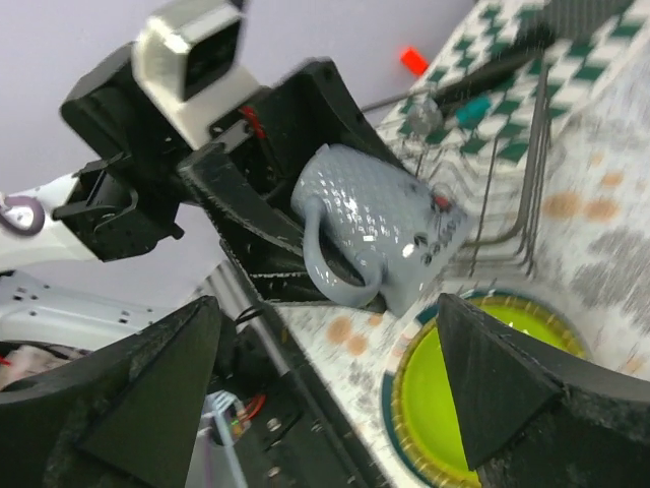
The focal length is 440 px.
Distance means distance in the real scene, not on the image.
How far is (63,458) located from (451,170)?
0.606 m

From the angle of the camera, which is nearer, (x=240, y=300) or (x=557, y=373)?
(x=557, y=373)

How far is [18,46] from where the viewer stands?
1.914 ft

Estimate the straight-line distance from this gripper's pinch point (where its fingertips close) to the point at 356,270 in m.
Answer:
0.069

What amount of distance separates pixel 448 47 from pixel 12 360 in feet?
2.990

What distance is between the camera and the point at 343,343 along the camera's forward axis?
56.2 centimetres

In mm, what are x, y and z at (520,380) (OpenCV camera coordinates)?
(37, 26, 82)

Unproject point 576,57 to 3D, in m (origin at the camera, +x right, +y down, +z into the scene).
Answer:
(0.339, -0.252, 0.586)

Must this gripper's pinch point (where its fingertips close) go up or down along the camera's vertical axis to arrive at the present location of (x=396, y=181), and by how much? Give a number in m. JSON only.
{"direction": "up", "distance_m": 0.051}

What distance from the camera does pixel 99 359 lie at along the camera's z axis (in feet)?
0.294

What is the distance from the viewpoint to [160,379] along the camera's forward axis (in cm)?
9.8

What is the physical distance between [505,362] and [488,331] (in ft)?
0.046

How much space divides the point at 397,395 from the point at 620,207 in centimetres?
29.3

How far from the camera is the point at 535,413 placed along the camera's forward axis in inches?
3.00

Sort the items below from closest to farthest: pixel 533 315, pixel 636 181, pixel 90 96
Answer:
1. pixel 90 96
2. pixel 533 315
3. pixel 636 181

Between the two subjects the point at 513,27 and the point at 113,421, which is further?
the point at 513,27

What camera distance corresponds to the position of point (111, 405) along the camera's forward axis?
3.02 inches

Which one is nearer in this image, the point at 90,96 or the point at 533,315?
the point at 90,96

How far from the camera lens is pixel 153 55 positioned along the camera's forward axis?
212 millimetres

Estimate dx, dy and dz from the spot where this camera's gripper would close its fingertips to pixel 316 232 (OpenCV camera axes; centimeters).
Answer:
(-0.5, -2.6, 6.2)

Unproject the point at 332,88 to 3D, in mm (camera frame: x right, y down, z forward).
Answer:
(5, -92, 261)

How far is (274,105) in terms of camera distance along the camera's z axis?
251 millimetres

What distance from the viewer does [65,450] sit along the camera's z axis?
6.4 centimetres

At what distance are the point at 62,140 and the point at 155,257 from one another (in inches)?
9.67

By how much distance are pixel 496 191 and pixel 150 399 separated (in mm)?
526

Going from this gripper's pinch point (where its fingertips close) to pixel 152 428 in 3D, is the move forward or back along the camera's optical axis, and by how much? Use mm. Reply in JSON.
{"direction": "back", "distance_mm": 55}

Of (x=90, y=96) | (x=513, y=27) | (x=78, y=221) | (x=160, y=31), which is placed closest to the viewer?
(x=160, y=31)
